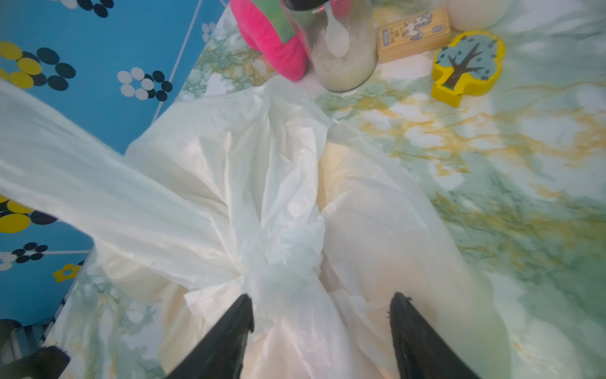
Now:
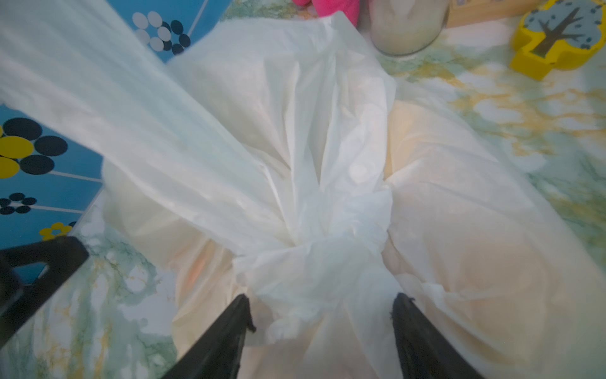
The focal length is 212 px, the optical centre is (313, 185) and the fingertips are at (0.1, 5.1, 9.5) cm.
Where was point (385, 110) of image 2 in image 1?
[315, 153]
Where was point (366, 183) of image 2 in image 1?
[302, 216]
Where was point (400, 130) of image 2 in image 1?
[331, 168]
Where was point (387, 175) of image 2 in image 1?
[322, 206]
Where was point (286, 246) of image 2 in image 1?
[231, 277]
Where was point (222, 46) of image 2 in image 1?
[169, 130]
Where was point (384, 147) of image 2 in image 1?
[315, 187]
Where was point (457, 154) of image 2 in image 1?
[373, 186]
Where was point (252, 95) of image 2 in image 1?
[194, 163]
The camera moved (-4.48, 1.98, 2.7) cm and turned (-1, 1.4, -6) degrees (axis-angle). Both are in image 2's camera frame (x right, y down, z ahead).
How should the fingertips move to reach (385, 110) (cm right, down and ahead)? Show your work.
Match in image 1: (315, 153)
Lens distortion: small
Corrected for the turn = (315, 153) rotated by (1, -1.4, 6) degrees = (313, 149)
Shift in x = 313 - 385 = -72 px
Pixels from centre = 313 - 313 = 0 px
Depth = (focal length * move right - pixels from centre * move ahead) / shift = (212 * (-4.48) - 0 * 2.7) / (-72) = (-949.76 - 0) / (-72) = -949.76 / (-72) = 13.2 cm
Right of the camera: about 4.4 cm
Down from the camera: about -4.4 cm
Offset = (right, down, depth) - fingertips = (4.4, -4.4, 13.2) - (0.1, 5.1, 9.5) = (4.3, -9.5, 3.7) cm
Would the fingertips close on that exact spot? no
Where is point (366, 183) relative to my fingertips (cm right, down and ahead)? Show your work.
Match in image 1: (302, 216)
Lens distortion: small
Corrected for the turn = (302, 216) rotated by (1, -1.4, 6) degrees = (294, 211)
Shift in x = 294 - 366 = -72 px
Pixels from centre = 294 - 313 = -19 px
Depth = (focal length * move right - pixels from centre * move ahead) / shift = (212 * (-4.48) - (-19) * 2.7) / (-72) = (-949.76 - (-51.3)) / (-72) = -898.46 / (-72) = 12.5 cm
Right of the camera = (x - centre x) * depth / focal length = (366 - 313) * 12.5 / 212 = 3.1 cm
Down from the camera = (y - centre y) * depth / focal length = (183 - 185) * 12.5 / 212 = -0.1 cm
Offset = (right, down, depth) - fingertips = (3.1, -0.1, 12.5) - (0.1, 5.1, 9.5) = (3.0, -5.2, 3.0) cm
Would the fingertips close on that exact spot? no
